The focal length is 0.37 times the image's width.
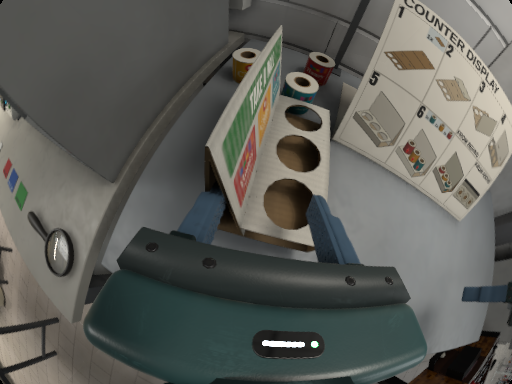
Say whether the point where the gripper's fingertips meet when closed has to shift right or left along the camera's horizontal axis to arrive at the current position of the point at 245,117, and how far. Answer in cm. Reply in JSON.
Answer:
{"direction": "left", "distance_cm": 1.8}

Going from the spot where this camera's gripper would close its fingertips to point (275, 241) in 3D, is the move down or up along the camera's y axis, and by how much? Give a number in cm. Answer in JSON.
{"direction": "down", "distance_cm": 5.3}

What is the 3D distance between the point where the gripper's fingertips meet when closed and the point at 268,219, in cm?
4.4

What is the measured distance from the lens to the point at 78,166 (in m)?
0.246

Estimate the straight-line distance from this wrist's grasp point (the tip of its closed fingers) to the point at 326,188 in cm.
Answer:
9.3

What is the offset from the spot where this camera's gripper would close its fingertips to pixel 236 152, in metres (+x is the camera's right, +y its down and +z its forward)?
(-0.024, -0.029, -0.033)

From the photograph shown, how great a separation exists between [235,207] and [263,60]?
0.403 feet

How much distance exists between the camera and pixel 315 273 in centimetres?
6.1

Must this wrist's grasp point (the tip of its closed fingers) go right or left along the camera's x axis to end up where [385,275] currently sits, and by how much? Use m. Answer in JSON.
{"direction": "right", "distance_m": 0.043}

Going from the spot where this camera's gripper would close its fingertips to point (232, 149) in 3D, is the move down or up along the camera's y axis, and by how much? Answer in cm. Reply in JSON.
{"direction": "up", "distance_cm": 2.9}

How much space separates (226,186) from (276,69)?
0.577ft

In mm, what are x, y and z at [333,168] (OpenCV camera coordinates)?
(123, -37, 286)

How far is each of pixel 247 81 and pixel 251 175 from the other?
96mm

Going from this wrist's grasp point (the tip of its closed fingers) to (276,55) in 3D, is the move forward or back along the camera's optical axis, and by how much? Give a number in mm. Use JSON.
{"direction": "forward", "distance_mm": 28}

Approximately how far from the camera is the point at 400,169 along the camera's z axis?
283mm

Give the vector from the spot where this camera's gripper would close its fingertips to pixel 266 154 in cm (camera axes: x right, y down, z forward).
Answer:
(0.1, -4.8, 7.1)

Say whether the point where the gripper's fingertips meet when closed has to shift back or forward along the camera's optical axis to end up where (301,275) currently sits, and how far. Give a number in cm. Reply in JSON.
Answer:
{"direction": "back", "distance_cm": 9.3}

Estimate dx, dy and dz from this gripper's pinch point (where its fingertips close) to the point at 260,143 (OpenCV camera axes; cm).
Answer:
(-0.7, -5.5, 4.7)

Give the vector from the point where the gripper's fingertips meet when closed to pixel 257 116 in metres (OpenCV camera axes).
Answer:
(-0.010, -0.069, 0.004)

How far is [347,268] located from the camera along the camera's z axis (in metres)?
0.064
